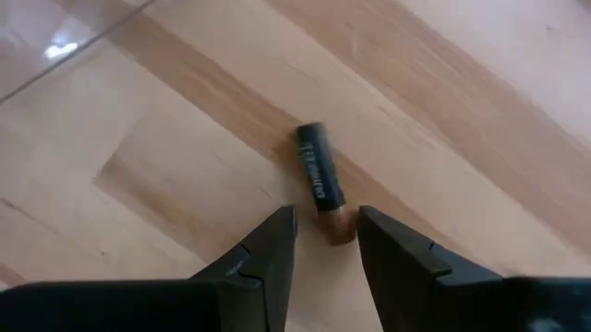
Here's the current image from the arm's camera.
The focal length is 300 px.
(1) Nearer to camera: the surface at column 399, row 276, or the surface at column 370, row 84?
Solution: The surface at column 399, row 276
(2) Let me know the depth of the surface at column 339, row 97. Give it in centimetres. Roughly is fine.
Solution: 12 cm
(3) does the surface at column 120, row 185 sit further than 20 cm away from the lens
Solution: Nope
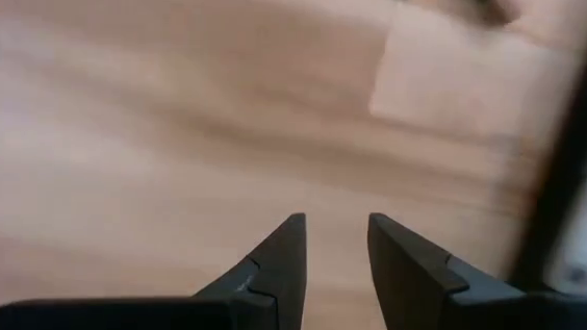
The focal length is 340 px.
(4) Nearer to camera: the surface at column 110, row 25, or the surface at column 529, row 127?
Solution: The surface at column 110, row 25
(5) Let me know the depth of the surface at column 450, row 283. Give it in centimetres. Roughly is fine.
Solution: 6 cm
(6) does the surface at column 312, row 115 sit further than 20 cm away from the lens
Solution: Nope
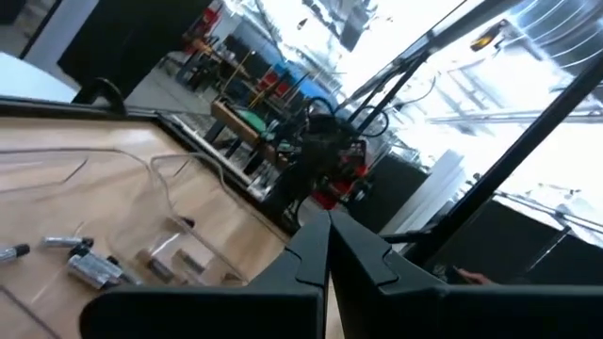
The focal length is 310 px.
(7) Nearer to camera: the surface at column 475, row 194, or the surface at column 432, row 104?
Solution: The surface at column 475, row 194
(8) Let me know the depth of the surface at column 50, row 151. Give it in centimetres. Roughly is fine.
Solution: 40 cm
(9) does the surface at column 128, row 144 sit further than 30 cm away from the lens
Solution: Yep
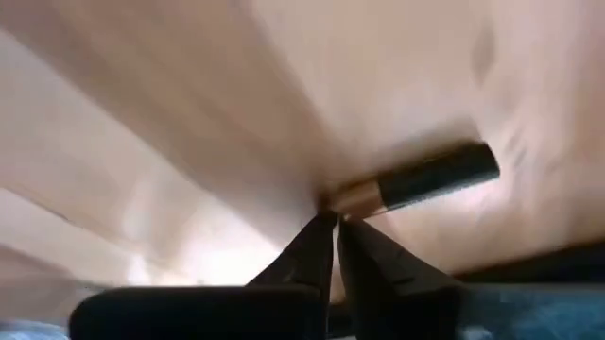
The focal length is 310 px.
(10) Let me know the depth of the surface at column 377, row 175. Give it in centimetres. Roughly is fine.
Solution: 9 cm
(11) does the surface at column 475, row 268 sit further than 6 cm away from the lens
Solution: Yep
